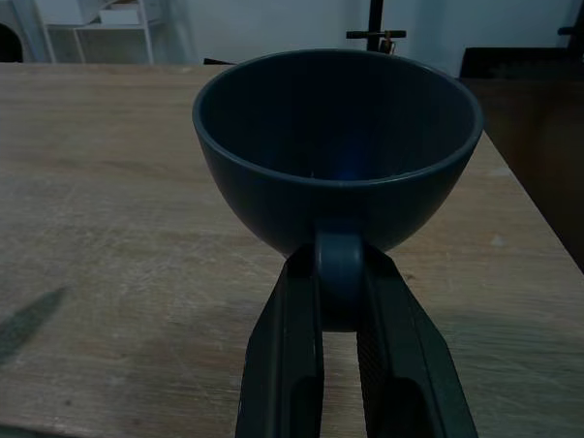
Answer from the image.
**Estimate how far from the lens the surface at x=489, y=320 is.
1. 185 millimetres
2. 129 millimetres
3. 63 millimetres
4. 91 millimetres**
1. 185 millimetres

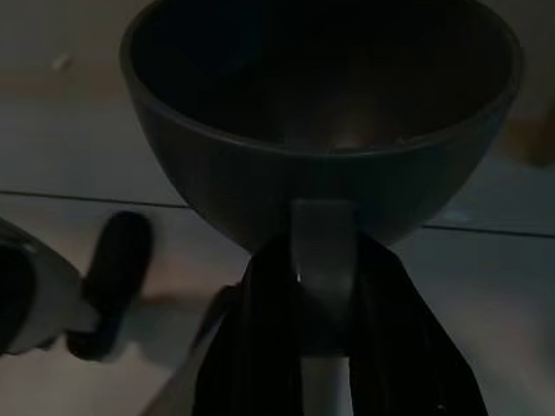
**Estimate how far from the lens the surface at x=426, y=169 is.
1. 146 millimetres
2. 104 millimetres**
2. 104 millimetres

